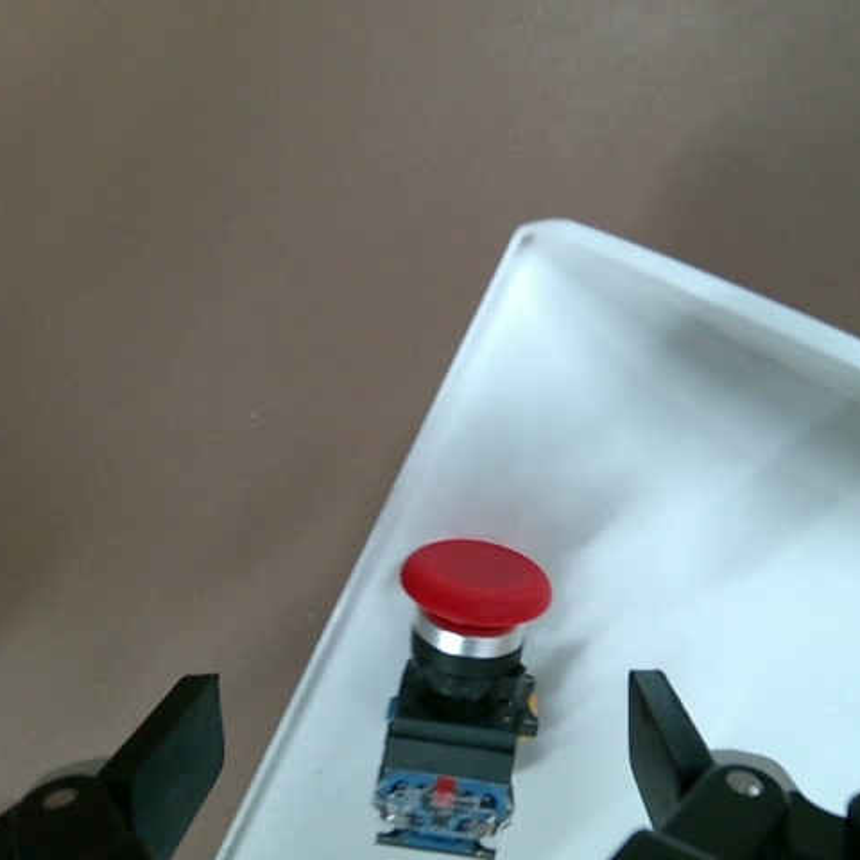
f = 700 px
* **the shallow white tray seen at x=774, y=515 depth along approach from fingertips:** 2.4cm.
* **left or right from the gripper to the shallow white tray:** Right.
